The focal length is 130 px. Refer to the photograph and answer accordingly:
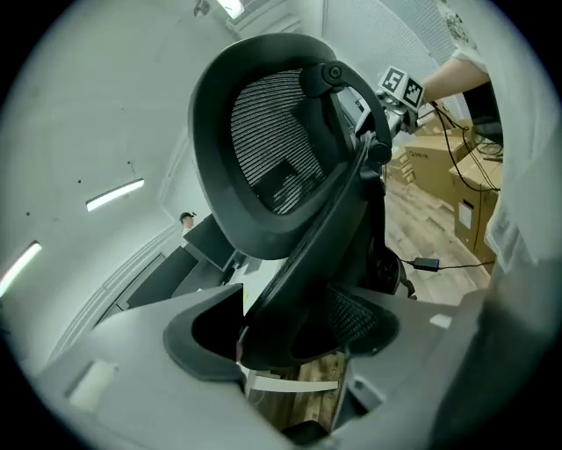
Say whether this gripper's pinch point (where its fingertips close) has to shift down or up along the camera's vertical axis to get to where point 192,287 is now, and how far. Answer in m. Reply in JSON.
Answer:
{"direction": "down", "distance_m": 0.353}

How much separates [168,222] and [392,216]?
425.5cm

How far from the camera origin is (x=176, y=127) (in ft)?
6.029

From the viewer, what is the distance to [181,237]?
9.685 ft

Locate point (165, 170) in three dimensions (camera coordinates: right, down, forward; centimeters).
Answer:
(-244.1, -107.4, 214.2)

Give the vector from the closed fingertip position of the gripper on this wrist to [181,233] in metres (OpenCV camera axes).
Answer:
(-2.606, 0.234, 2.822)

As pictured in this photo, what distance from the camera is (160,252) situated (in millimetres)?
2441

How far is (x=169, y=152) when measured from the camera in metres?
2.208

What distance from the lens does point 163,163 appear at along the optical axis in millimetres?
2270

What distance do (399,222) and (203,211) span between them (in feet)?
11.748

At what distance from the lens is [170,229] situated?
2.695m

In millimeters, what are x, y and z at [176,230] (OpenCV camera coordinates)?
(-2648, 214, 2824)

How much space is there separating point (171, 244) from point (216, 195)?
3.787 metres

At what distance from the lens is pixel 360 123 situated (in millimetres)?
278

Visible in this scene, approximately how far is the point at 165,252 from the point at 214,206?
3772 millimetres

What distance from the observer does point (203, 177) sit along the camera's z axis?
0.292 ft

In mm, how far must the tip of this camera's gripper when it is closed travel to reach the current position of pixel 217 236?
834

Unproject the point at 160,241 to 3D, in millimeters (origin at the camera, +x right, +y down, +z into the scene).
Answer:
(-2832, 443, 2426)

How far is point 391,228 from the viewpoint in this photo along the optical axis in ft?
3.629

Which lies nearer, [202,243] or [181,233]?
[202,243]

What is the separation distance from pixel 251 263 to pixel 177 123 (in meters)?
2.967

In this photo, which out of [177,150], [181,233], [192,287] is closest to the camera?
[192,287]

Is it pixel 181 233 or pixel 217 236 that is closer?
pixel 217 236

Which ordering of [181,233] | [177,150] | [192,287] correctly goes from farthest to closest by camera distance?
[181,233] > [177,150] > [192,287]

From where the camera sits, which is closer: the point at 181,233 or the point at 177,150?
the point at 177,150

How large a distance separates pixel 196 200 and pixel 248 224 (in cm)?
340.9
